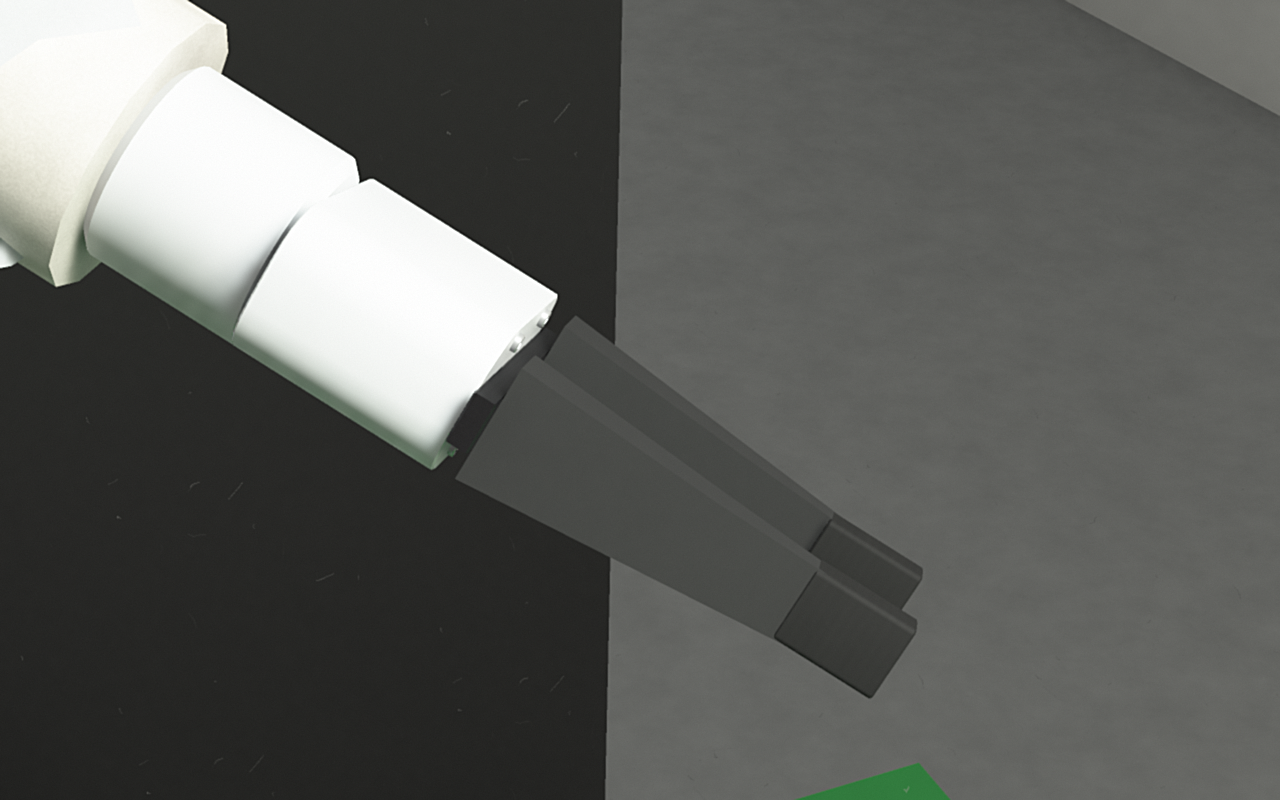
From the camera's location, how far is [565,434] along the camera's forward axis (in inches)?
21.42

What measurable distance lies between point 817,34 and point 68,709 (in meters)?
2.51

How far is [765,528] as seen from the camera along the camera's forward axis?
21.72 inches

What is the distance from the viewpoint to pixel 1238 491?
2.52 meters

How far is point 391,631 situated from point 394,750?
83 mm

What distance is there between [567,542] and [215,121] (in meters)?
0.77

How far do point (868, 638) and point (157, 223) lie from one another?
19.2cm

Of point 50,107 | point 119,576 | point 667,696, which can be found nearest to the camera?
point 50,107

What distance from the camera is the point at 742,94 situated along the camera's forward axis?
3.37 meters

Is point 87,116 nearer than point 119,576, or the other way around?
point 87,116

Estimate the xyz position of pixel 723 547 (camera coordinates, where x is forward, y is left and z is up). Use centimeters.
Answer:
(54.9, -1.9, -3.4)

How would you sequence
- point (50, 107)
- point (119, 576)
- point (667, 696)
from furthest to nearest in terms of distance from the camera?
point (667, 696)
point (119, 576)
point (50, 107)

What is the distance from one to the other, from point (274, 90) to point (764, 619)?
616mm

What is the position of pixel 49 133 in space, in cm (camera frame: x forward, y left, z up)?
(54.4, 13.5, 6.1)

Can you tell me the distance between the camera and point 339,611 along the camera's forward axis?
1.27 m

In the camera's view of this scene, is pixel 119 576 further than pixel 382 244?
Yes

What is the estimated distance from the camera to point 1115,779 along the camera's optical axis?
6.949 ft

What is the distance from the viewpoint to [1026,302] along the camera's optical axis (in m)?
2.87

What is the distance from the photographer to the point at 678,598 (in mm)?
2335

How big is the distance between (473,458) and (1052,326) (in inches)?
91.89

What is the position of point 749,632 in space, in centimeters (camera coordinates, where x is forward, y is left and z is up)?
(229.0, -10.5, -22.4)

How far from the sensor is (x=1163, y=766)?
2135 mm

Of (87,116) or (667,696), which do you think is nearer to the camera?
(87,116)
